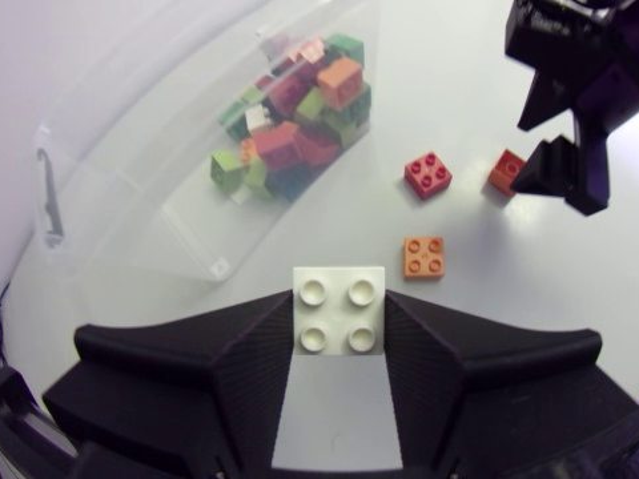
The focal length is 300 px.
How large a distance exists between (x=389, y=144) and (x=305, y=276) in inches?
8.66

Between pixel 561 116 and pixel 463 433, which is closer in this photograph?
pixel 463 433

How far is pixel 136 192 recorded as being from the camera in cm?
11.4

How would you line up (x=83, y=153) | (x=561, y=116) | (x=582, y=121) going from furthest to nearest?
(x=83, y=153) → (x=561, y=116) → (x=582, y=121)

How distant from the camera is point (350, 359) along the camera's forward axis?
229 mm

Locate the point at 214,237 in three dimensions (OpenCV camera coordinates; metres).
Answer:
(-0.077, -0.001, 0.214)

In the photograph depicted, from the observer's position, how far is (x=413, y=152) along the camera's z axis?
0.275 metres

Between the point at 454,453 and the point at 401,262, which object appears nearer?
the point at 454,453

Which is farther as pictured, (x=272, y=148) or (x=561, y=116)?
(x=561, y=116)

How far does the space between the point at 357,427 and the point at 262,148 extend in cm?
22.3

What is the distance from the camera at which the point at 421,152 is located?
273 millimetres

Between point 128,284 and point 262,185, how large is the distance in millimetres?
220

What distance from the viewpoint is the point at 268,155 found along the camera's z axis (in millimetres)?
199

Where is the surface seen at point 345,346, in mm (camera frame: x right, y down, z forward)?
(9, 38, 102)

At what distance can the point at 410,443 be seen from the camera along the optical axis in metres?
0.063

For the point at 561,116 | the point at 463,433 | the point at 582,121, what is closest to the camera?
the point at 463,433

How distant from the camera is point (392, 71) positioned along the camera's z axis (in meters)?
0.316

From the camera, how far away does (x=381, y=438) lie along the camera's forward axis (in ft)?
0.664

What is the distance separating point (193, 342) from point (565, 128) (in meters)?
0.388

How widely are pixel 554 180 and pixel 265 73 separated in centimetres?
18.1

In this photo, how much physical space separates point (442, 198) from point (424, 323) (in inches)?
8.54

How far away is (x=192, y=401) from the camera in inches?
1.49

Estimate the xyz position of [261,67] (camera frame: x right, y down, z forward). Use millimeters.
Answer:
(-28, -79, 122)
